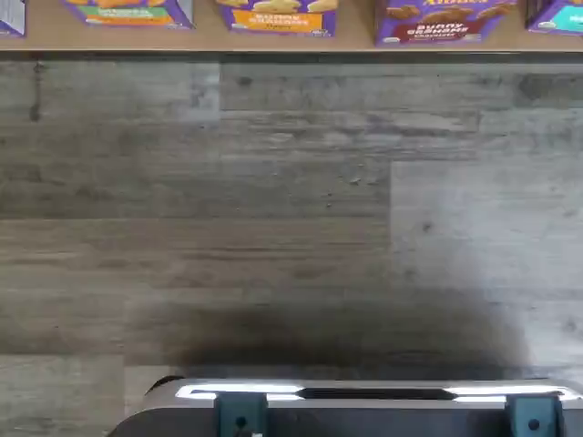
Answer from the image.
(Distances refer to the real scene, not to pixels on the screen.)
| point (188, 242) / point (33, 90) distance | 315 millimetres |
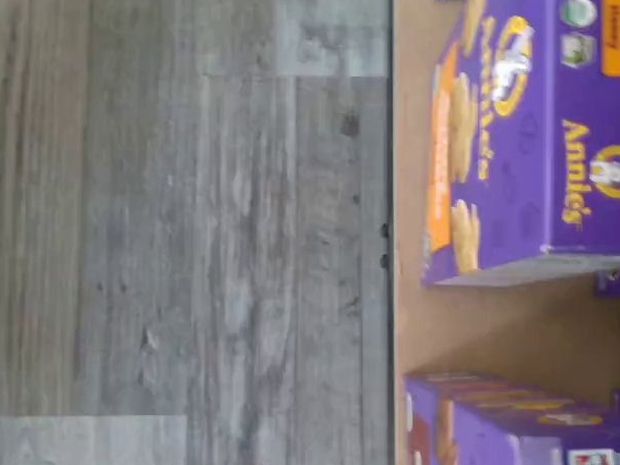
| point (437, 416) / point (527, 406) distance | 54 millimetres |
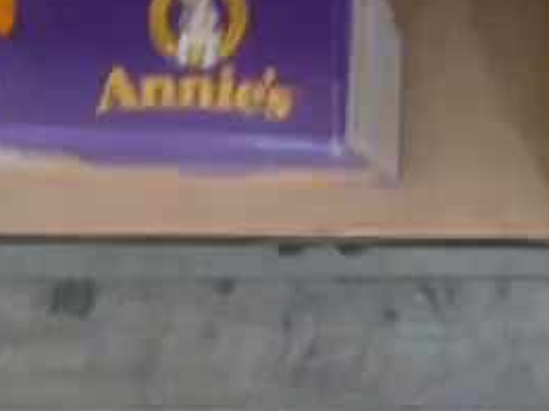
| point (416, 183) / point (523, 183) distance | 34 millimetres |
